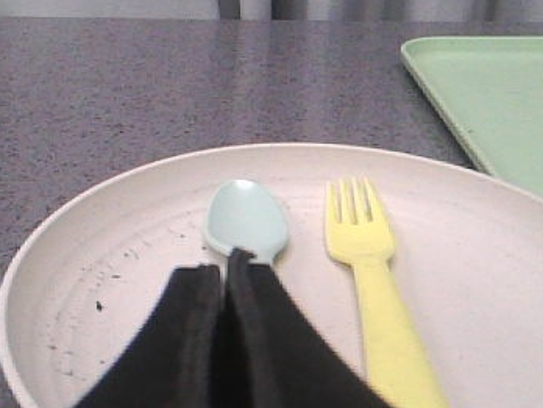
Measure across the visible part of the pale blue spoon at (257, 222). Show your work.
True size ≈ 3.2 cm
Edge pixels: (208, 214), (288, 227)
Size in the image = √((288 − 208)² + (227 − 214)²) = 81 px
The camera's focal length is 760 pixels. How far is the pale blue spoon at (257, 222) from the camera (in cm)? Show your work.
Depth = focal length × true size ÷ size in the image = 760 × 3.2 ÷ 81 = 30.0 cm
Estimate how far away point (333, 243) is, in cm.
29.6
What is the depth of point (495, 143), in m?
0.401
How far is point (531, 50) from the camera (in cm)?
54.4
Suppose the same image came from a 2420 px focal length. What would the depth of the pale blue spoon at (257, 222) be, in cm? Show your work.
Depth = focal length × true size ÷ size in the image = 2420 × 3.2 ÷ 81 = 95.6 cm
